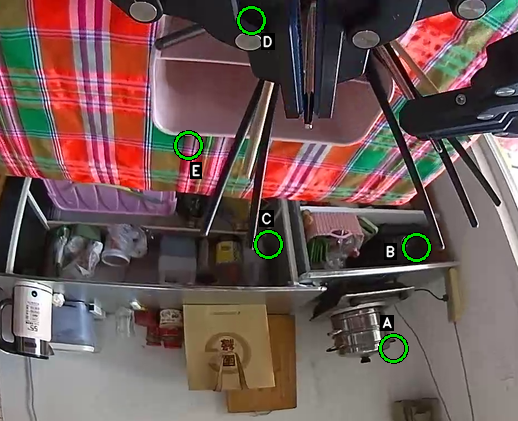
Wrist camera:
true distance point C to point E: 103 cm
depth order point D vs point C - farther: Point C
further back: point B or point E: Point B
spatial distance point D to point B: 153 cm
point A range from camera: 152 cm
